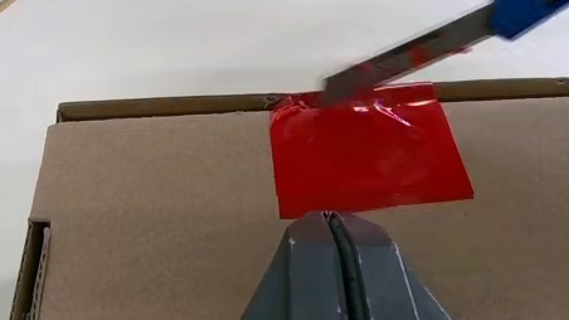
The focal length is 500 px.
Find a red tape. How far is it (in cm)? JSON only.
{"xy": [382, 151], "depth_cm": 12.0}
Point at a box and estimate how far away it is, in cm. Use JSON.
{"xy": [563, 271], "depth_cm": 10.6}
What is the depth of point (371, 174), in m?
0.12
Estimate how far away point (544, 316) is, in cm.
10.0
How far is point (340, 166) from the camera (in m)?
0.12
